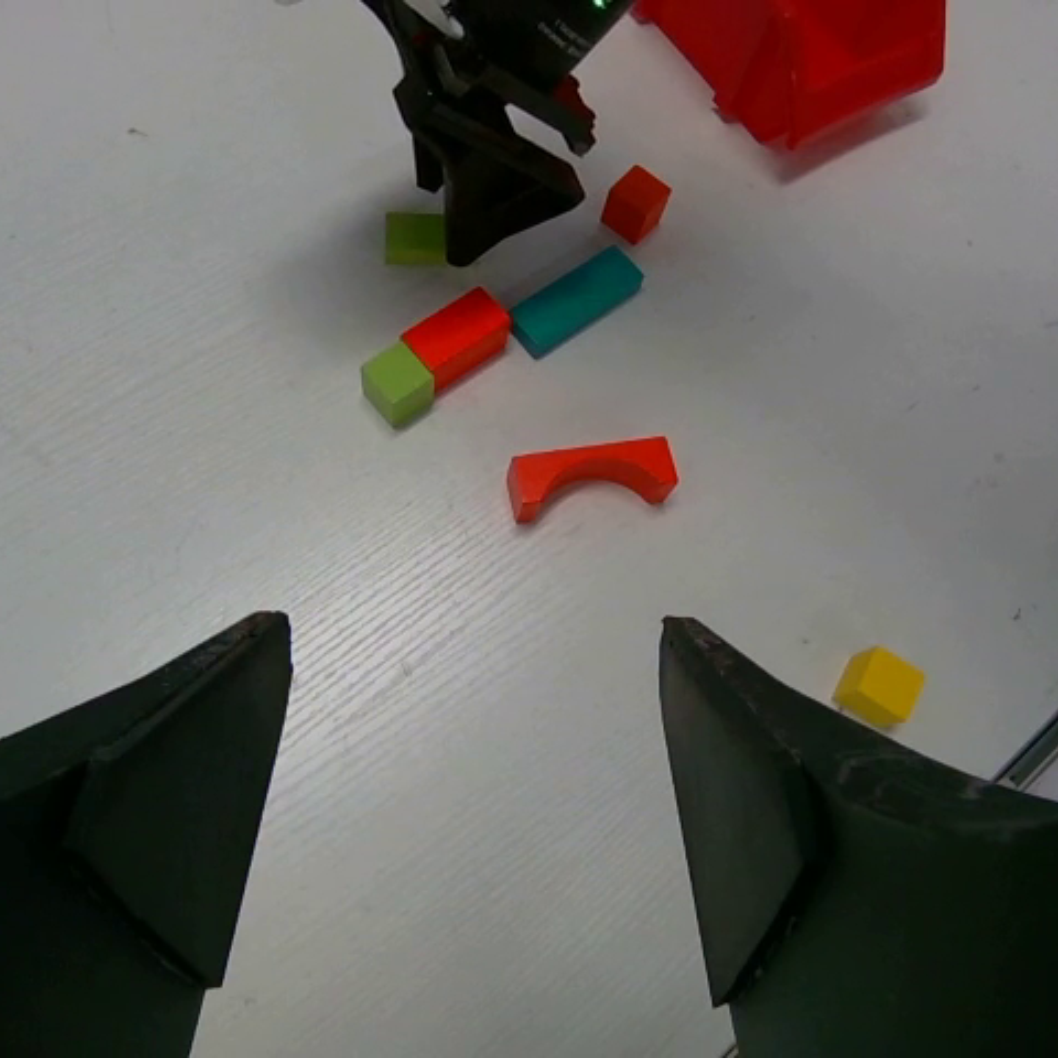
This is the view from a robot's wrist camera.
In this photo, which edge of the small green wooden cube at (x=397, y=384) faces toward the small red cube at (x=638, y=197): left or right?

right

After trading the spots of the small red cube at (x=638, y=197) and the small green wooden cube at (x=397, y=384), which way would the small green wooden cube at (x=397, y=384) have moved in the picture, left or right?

right

